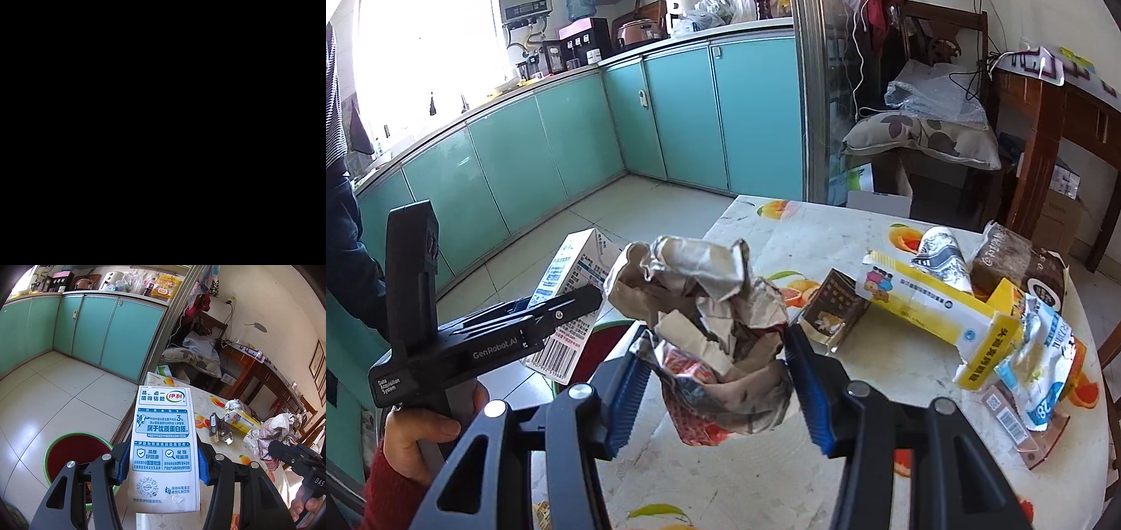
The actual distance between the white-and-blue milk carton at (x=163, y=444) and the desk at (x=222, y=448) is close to 8.7 in.
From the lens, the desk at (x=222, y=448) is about 9.8 in away.
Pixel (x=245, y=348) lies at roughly 25.6 in from the camera.
